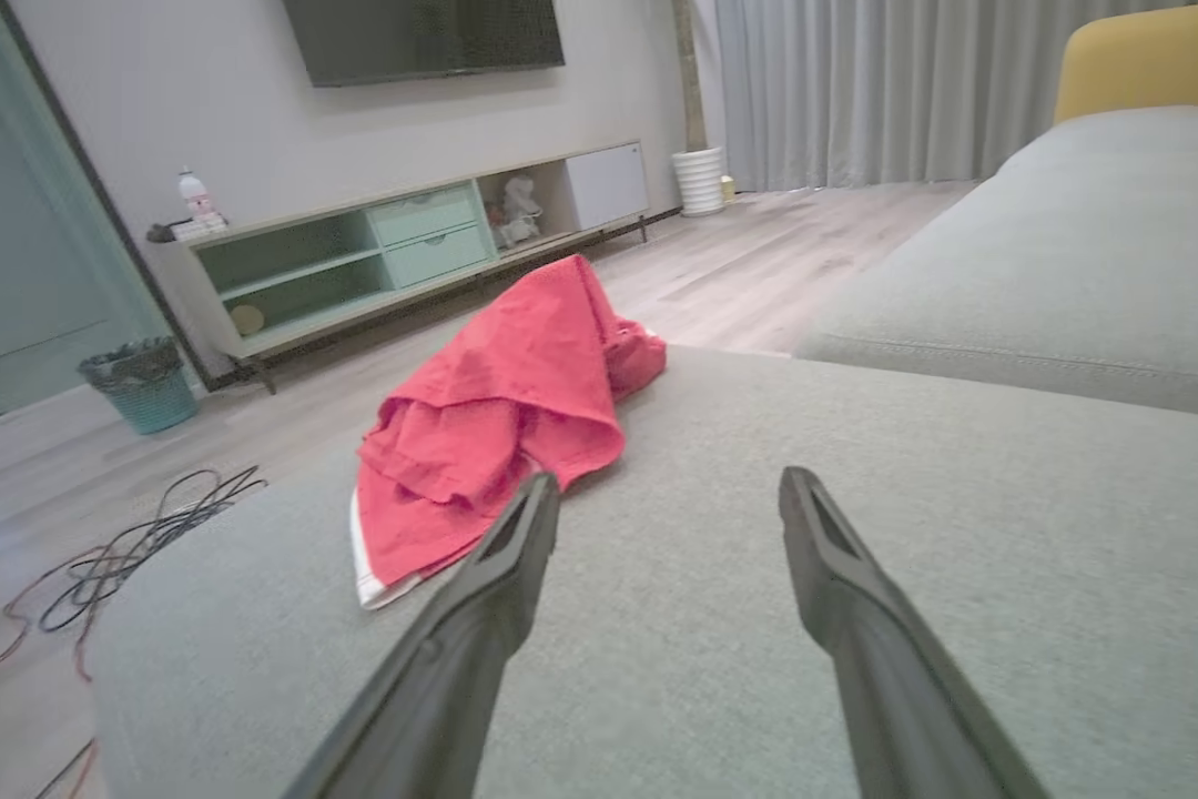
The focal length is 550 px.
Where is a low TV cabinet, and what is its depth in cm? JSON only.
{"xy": [417, 244], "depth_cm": 202.7}
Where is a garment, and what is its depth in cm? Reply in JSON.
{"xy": [495, 412], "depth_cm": 34.5}
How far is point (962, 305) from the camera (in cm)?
53.5
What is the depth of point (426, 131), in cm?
223.6
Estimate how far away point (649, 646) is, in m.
0.215
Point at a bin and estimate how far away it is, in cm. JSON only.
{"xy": [141, 382], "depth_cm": 160.8}
